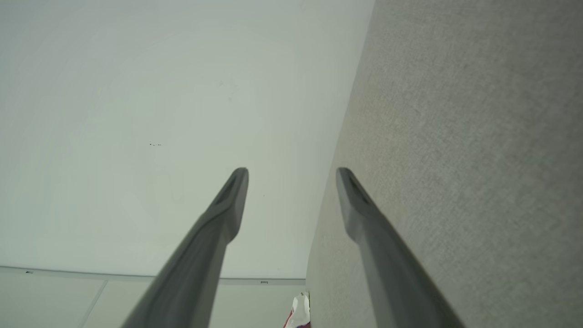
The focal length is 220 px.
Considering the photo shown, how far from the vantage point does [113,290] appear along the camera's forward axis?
982mm

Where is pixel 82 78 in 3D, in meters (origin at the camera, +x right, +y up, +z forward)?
(-0.562, 0.223, 0.574)

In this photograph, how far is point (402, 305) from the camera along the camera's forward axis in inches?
2.14

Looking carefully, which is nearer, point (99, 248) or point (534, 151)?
point (534, 151)

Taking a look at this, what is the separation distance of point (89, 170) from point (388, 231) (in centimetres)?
99.1

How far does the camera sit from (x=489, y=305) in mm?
126

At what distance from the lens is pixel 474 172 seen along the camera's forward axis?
140 mm

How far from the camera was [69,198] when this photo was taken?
82.1cm

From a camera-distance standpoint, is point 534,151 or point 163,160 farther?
point 163,160

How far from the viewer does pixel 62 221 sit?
890 mm

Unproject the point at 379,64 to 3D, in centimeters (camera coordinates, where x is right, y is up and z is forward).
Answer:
(11.3, 12.3, 28.1)

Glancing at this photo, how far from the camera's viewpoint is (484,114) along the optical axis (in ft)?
0.443

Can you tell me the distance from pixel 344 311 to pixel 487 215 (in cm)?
28.9

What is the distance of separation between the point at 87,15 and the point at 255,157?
544 mm

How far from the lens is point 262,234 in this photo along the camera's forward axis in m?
0.961

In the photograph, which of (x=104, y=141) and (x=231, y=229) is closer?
(x=231, y=229)

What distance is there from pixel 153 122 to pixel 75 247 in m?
0.864

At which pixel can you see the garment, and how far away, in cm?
(298, 315), 61.3 cm
